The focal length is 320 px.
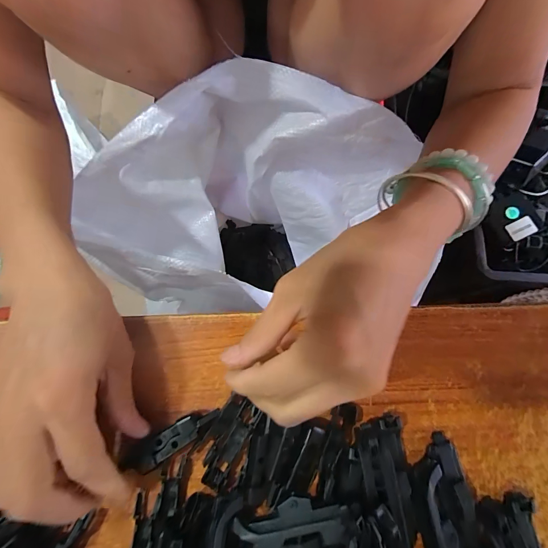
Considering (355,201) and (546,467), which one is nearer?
(546,467)

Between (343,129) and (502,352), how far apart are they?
0.212m

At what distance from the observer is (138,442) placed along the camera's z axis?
0.198 meters

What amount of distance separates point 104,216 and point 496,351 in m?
0.362

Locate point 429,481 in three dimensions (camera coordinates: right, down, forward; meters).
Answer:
(0.093, 0.125, 0.193)

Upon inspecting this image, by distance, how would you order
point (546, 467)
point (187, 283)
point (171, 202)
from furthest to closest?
point (171, 202) → point (187, 283) → point (546, 467)

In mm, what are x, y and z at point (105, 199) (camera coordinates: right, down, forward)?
(-168, -75, 319)

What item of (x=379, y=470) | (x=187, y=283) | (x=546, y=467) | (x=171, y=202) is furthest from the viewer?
(x=171, y=202)

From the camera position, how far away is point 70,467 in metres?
0.158

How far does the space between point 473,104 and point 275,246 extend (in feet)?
0.950

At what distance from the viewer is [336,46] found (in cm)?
20.7

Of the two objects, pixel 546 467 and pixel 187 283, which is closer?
pixel 546 467

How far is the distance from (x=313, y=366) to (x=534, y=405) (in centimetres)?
18.9

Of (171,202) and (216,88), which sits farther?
(171,202)

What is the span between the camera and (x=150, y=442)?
0.648 ft

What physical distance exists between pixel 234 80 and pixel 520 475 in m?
0.347

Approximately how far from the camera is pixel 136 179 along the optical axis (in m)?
0.304

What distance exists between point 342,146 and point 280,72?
8.5cm

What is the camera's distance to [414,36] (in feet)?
0.560

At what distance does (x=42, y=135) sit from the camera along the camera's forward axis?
25.3 centimetres

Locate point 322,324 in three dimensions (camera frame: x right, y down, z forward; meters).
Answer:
(0.021, 0.022, 0.136)

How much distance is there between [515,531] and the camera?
0.621 feet

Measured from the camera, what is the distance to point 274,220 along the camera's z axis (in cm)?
42.3
